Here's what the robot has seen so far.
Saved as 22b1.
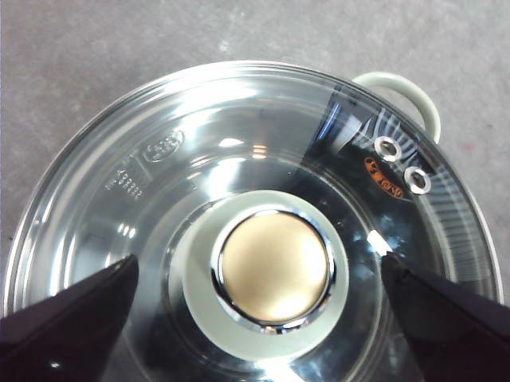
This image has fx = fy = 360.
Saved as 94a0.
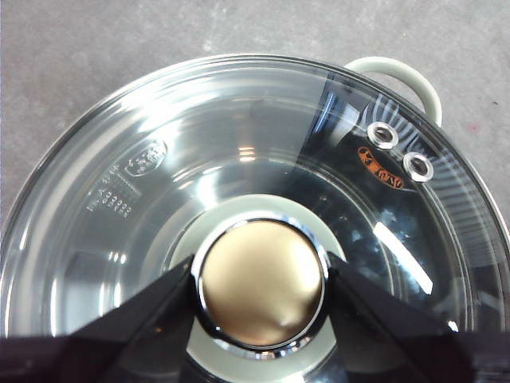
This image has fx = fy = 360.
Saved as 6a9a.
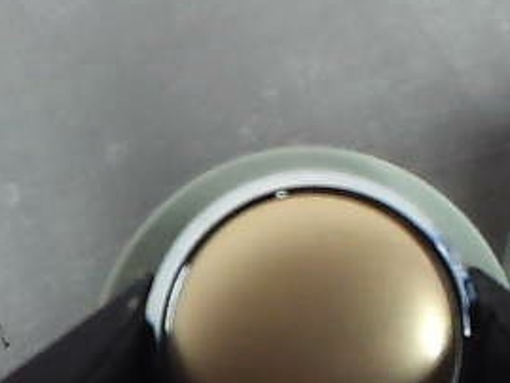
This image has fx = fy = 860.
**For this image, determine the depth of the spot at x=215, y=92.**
55.5 centimeters

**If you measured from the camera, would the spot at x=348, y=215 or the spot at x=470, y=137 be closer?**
The spot at x=348, y=215

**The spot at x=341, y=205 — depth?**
11.2 centimeters

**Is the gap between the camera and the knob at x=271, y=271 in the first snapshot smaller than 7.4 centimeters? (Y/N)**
N

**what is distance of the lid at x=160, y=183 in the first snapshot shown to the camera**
22.7 centimeters

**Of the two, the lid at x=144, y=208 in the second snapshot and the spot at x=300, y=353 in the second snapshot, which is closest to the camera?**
The spot at x=300, y=353 in the second snapshot

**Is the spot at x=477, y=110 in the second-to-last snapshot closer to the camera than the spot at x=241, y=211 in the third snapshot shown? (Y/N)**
N

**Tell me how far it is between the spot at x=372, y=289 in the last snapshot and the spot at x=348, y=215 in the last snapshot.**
1.0 centimeters

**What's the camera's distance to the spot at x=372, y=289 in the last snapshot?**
10.9 centimeters

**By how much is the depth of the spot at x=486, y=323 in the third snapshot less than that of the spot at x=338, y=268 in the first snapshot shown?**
3.4 centimeters

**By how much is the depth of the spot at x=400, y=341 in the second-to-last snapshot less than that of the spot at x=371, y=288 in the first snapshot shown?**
18.6 centimeters

